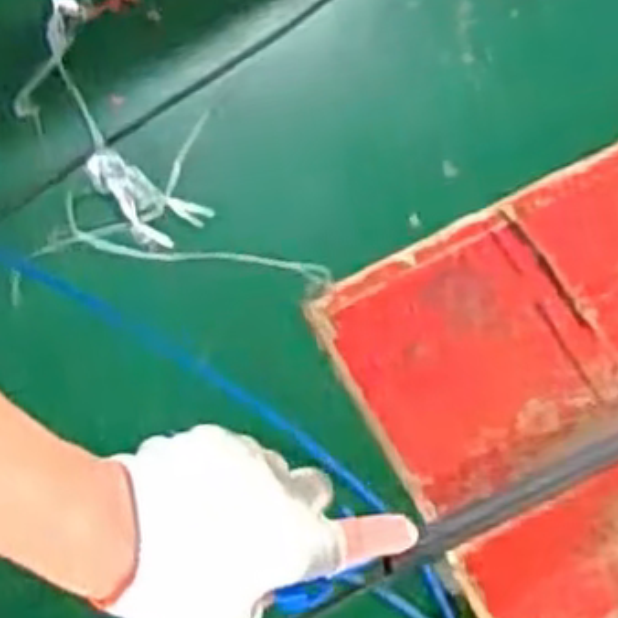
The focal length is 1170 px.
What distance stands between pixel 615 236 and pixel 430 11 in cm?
99.1

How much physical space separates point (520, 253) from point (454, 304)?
5.5 centimetres

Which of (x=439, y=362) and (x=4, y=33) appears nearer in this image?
(x=439, y=362)

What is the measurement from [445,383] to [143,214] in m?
0.858

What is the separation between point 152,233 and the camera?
1.514 meters

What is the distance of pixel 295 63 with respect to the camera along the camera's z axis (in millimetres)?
1662

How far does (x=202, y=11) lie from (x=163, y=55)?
0.310ft

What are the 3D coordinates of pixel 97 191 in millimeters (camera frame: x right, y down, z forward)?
(-275, -154, 1514)

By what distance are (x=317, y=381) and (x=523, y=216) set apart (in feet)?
2.297

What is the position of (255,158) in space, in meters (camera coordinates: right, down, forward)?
(-0.074, -0.207, 1.606)

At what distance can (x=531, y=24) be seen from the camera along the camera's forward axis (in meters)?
1.696

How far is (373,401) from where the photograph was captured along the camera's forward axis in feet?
2.376

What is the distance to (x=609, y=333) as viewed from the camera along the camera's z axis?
754 mm

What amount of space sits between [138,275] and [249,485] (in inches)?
35.69

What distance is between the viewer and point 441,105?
1.665 m

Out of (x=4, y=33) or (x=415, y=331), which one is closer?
(x=415, y=331)

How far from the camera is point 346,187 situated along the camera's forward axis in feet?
5.273

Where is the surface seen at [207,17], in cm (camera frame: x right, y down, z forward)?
(-14.4, -42.0, 166.3)

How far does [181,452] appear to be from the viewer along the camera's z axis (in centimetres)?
61.9

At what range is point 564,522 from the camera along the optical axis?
2.344 feet
